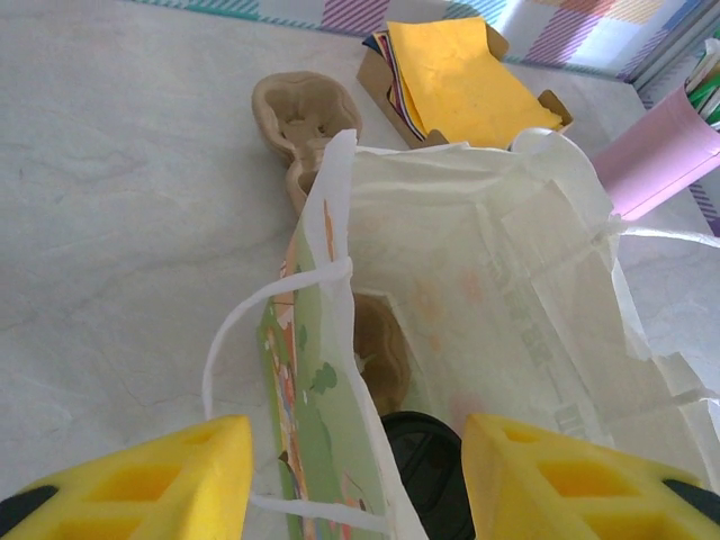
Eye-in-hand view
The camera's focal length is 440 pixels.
1. Need the closer of the spot at pixel (516, 123) and the spot at pixel (196, 417) to the camera.
the spot at pixel (196, 417)
2. Out of the takeout coffee at (432, 473) and the brown cup carrier at (381, 342), which one is the farther away?
the brown cup carrier
3. Pick the nearer of the spot at pixel (209, 233) and the spot at pixel (224, 52).
the spot at pixel (209, 233)
4. Check whether the distance from the camera to the spot at pixel (156, 329) exceeds 20 inches. (Y/N)
N
